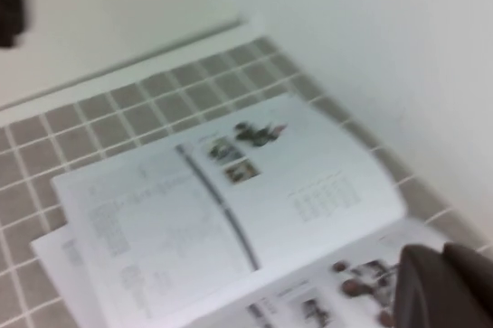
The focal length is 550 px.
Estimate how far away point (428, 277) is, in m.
0.098
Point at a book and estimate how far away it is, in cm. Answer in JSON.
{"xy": [231, 229], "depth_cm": 47.3}
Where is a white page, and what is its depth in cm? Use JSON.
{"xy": [170, 233], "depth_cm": 47.5}
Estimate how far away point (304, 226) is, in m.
0.470
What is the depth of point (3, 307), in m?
0.454
